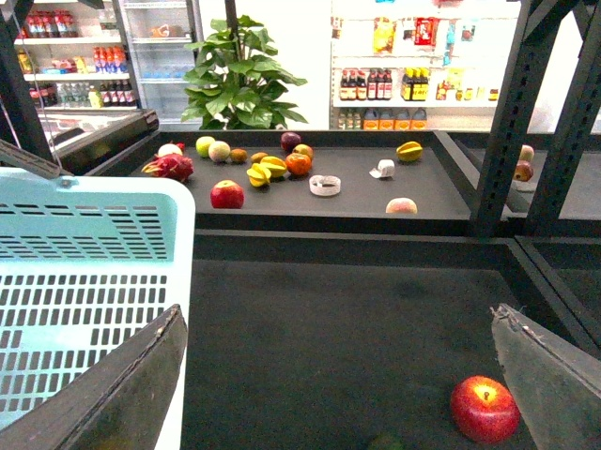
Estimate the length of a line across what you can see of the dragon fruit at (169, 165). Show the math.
Real span: about 13.0 cm
Endpoints: (151, 162), (192, 170)
Span in pixels = sqrt((192 - 151)^2 + (170 - 162)^2) = 42 px
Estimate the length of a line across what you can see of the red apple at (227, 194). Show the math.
Real span: about 9.1 cm
Endpoints: (210, 194), (243, 194)
Span in pixels = 243 - 210 = 33 px
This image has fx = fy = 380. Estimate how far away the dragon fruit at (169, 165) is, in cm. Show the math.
Distance = focal length * real span / span in pixels = 380 * 13.0 / 42 = 117.6 cm
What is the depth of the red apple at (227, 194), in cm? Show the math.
Distance = focal length * real span / span in pixels = 380 * 9.1 / 33 = 104.8 cm
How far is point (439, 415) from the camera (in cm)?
52.2
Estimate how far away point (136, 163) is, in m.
1.34
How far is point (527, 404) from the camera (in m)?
0.09
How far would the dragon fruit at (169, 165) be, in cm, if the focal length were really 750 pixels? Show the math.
Distance = focal length * real span / span in pixels = 750 * 13.0 / 42 = 232.1 cm
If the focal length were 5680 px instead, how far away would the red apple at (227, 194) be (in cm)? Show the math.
Distance = focal length * real span / span in pixels = 5680 * 9.1 / 33 = 1566.3 cm
